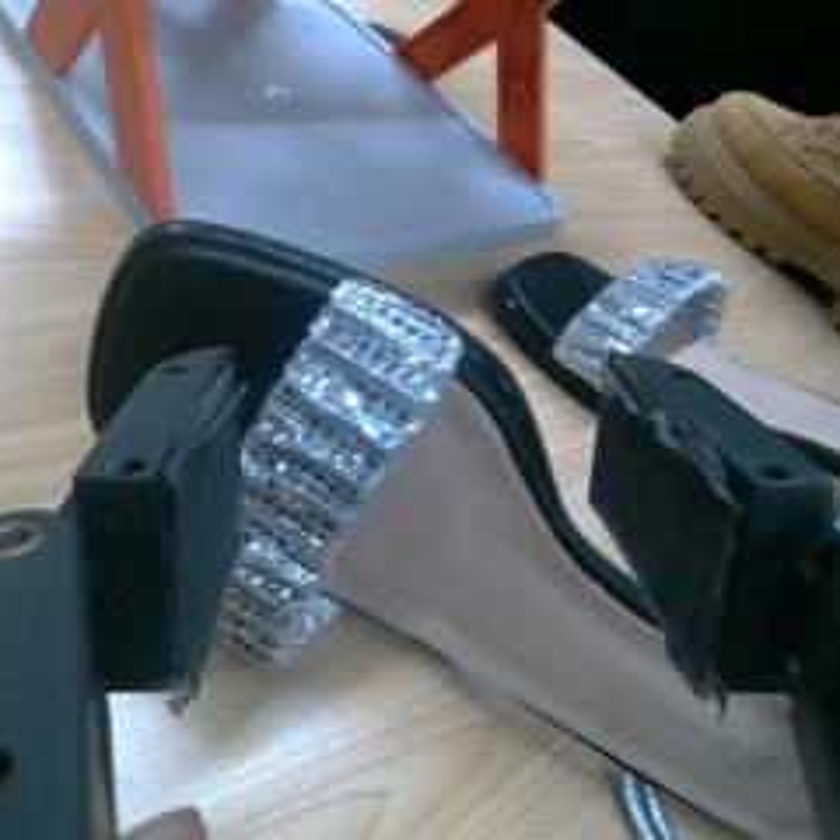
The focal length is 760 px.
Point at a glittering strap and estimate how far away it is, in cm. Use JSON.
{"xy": [348, 404], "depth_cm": 15.6}
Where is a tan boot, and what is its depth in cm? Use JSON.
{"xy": [831, 190], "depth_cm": 45.5}
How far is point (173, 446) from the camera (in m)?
0.08
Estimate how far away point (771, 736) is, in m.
0.19
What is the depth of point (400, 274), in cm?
34.7
